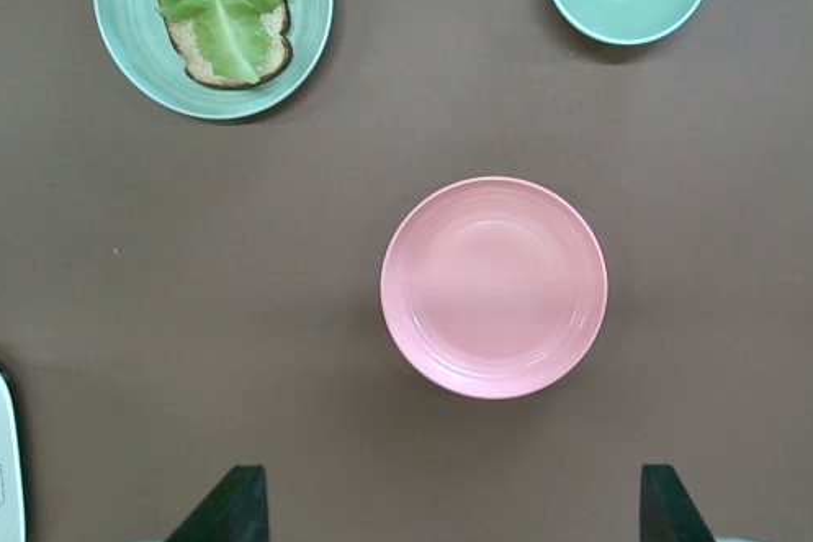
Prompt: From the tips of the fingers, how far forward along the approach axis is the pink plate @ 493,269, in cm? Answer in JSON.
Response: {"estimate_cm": 41.3}

